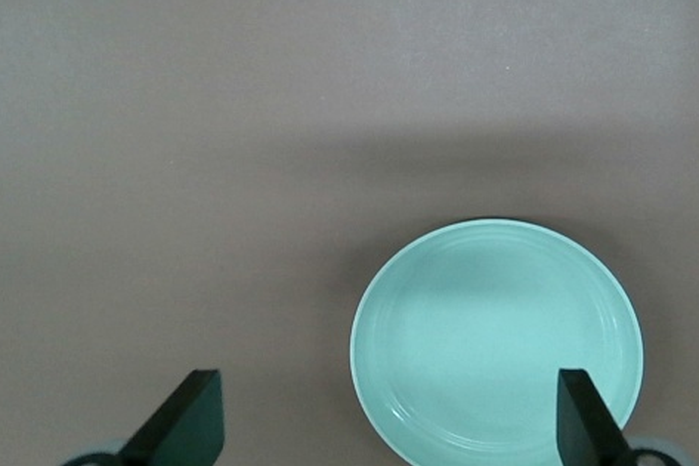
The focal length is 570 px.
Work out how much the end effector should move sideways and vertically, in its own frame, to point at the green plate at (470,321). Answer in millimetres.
right 41 and down 69
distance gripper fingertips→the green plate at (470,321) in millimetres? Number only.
251
